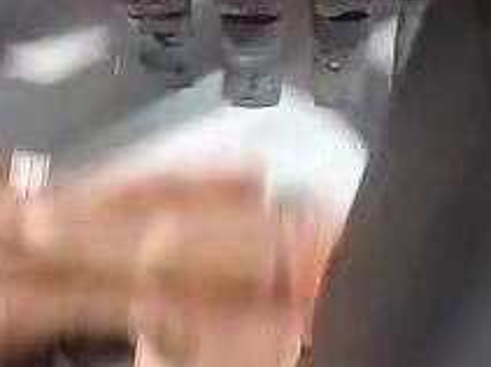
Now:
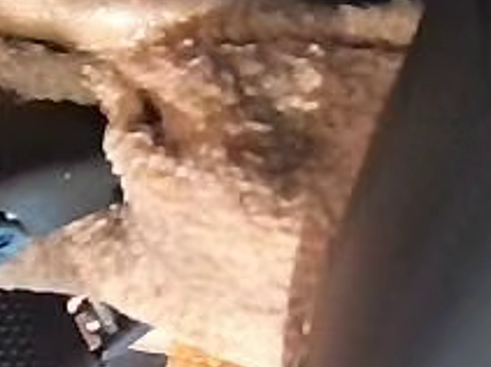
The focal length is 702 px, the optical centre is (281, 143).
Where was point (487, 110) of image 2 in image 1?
on the gripper
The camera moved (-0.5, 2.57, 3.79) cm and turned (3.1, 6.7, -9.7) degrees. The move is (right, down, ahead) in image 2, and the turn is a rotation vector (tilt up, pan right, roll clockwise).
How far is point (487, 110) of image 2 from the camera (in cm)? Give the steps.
Match in image 1: it moves with the camera, so can't triangulate
Estimated depth ≈ 5.9 cm
